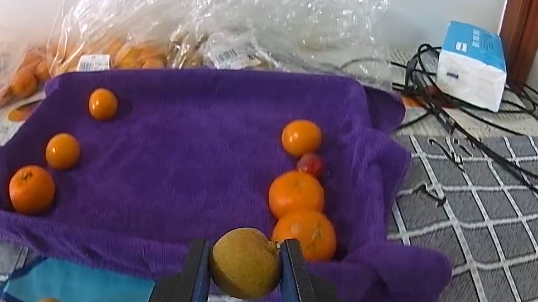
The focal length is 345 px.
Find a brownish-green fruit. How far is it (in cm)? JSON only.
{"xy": [247, 270], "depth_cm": 10.4}
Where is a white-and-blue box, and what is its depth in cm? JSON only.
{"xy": [473, 64], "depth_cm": 32.0}
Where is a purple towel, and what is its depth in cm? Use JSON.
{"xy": [194, 161], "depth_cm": 29.3}
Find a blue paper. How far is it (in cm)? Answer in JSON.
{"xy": [82, 286], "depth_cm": 21.7}
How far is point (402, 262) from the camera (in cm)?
17.8
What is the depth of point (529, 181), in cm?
25.8
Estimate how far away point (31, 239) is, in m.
0.218
